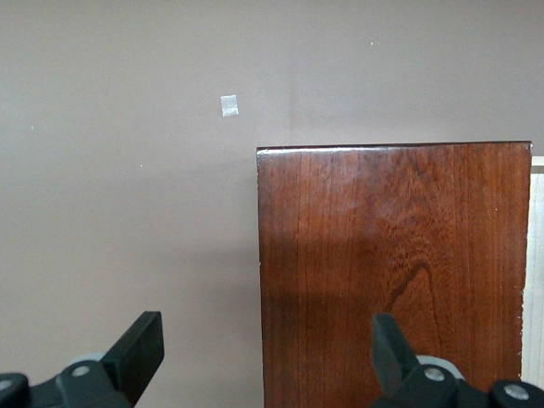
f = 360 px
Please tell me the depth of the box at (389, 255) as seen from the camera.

approx. 345 mm

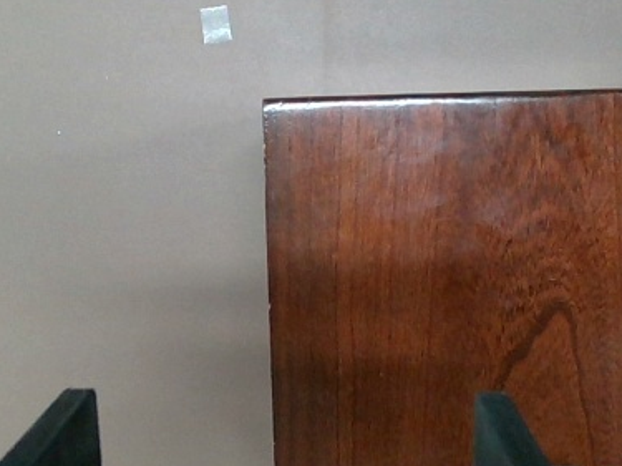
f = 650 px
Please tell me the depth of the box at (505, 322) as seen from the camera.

approx. 355 mm

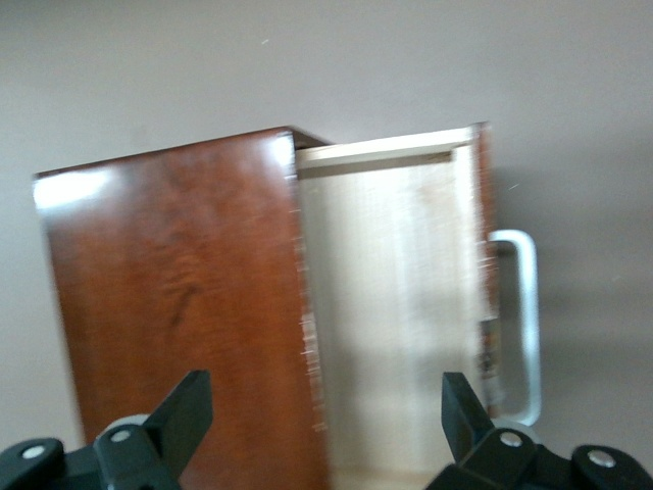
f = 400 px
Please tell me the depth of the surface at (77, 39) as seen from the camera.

approx. 589 mm

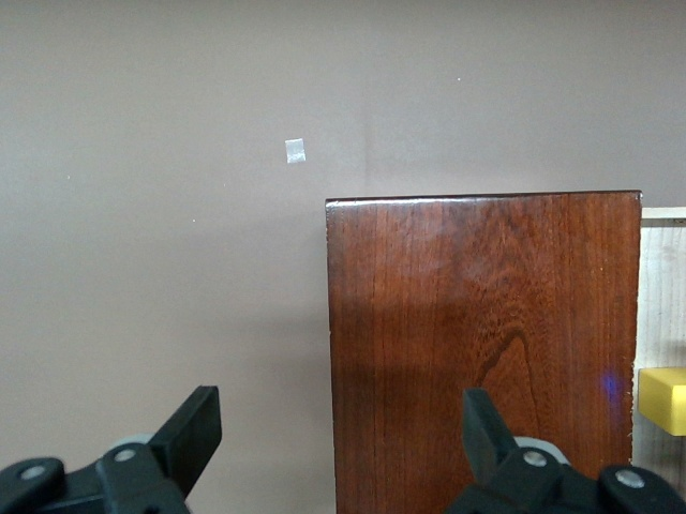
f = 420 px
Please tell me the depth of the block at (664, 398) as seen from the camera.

approx. 405 mm

